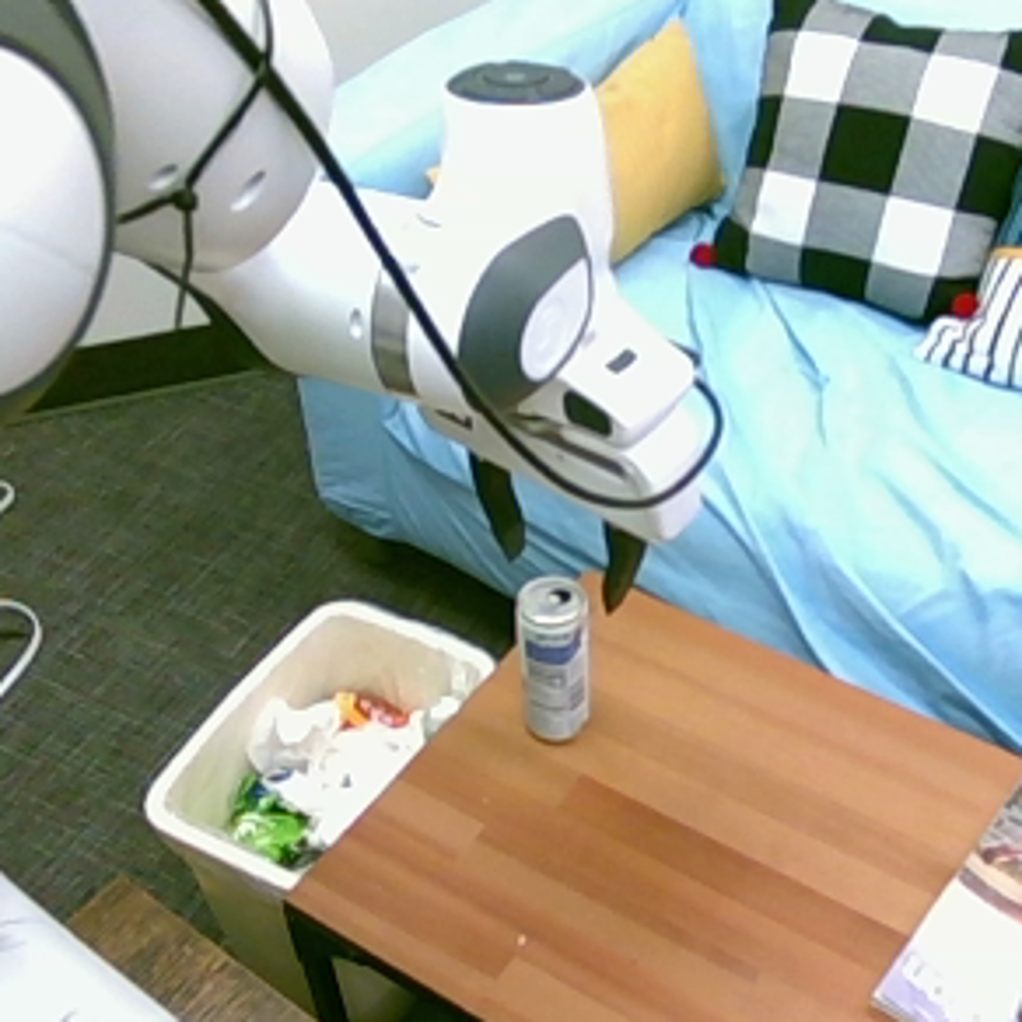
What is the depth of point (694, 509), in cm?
80.1
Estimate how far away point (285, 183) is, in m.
0.442
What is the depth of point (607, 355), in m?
0.753
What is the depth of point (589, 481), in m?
0.813
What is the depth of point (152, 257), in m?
0.443
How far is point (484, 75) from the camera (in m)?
0.666
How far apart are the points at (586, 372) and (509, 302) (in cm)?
12.3
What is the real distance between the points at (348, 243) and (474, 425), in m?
0.220
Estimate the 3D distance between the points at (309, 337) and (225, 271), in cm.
20.1
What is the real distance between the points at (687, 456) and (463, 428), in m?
0.162
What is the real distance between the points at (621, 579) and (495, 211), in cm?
28.8
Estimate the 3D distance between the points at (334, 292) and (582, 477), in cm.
21.5
